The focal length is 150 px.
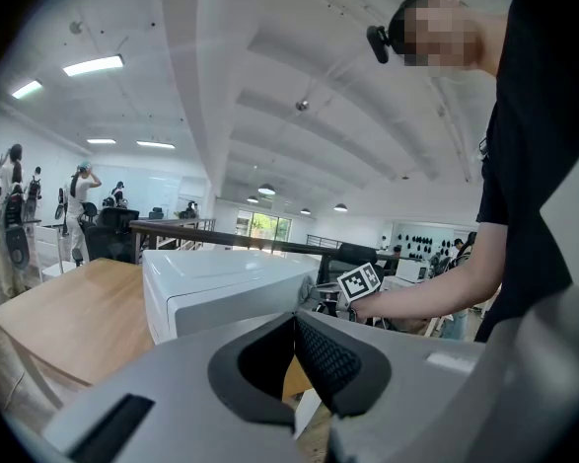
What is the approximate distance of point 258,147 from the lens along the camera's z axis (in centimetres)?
422.1

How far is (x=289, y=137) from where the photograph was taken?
379.0cm

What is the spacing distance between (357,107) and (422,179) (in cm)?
384.9

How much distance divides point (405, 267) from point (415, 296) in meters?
1.894

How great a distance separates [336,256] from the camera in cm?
132.0

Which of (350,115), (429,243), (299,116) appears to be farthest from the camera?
(429,243)

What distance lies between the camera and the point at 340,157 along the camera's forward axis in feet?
13.955

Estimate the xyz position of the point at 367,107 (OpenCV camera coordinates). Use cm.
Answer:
(141.7, -232.3, 209.3)

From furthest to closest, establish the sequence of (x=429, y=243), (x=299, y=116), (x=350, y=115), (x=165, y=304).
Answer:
(x=429, y=243) → (x=299, y=116) → (x=350, y=115) → (x=165, y=304)

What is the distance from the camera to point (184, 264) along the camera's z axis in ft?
0.988

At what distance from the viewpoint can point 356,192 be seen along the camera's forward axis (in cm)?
564.1

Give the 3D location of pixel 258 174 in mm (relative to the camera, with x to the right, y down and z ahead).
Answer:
(-1258, -2347, 5843)

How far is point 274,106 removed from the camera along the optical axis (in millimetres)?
2691

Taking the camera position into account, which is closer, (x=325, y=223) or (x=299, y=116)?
(x=299, y=116)

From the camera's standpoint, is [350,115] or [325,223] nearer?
[350,115]

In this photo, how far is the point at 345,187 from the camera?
5771 millimetres

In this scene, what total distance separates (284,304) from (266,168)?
19.204 feet

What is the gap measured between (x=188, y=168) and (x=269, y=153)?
2897mm

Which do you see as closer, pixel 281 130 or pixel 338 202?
pixel 281 130

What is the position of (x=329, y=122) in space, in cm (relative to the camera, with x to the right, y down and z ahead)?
(91.0, -251.3, 293.3)

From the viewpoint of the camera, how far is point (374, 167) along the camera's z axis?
13.350 ft

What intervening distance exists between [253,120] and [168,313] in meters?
4.306

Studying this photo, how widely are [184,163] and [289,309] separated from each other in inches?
235.32
